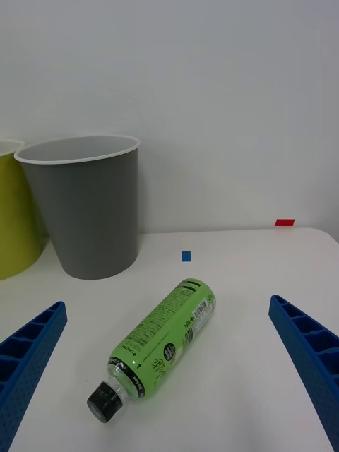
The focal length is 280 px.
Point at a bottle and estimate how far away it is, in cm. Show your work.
Position in the image: (166, 332)
Opposite edges: (98, 420), (200, 281)
Size in pixels = sqrt((200 - 98)^2 + (420 - 281)^2) = 172 px
True size ≈ 20.7 cm
Depth = focal length * true size / size in pixels = 280 * 20.7 / 172 = 33.7 cm
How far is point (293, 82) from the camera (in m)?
0.513
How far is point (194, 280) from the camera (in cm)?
40.8
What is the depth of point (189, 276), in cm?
51.4
